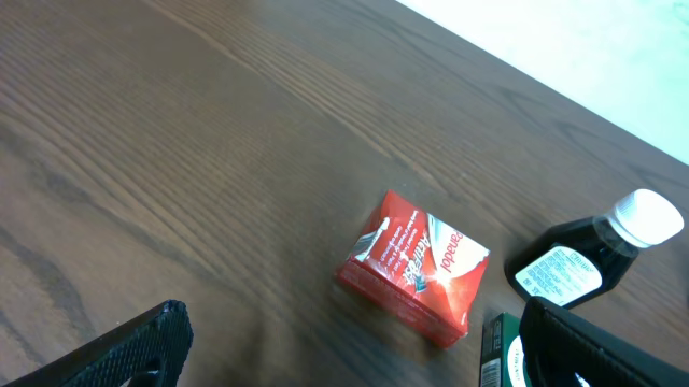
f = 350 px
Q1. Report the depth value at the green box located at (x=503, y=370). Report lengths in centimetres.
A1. 20.3 centimeters.

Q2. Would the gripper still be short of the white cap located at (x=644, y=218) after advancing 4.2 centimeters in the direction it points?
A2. Yes.

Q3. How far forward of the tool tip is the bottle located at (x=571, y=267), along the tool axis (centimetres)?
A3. 11.6 centimeters.

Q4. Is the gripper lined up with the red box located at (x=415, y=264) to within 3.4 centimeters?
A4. No.

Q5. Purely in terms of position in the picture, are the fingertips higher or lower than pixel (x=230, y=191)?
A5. Lower.

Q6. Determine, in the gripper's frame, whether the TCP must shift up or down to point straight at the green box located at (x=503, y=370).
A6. Down.

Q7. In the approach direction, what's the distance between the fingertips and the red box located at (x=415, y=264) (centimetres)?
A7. 10.6 centimeters.

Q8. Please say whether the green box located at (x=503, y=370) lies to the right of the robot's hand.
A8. Yes.

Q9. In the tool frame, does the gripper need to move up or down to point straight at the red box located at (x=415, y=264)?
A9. Down.

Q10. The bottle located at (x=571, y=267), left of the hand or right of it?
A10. Right.

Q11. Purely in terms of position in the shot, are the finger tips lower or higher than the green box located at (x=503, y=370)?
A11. Higher.

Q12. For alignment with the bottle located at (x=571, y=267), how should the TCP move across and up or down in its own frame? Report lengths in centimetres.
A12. Right by 15.1 centimeters, down by 7.3 centimeters.

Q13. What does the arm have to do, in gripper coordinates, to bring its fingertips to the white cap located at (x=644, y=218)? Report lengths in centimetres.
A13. Right by 16.9 centimeters, down by 2.6 centimeters, forward by 9.9 centimeters.

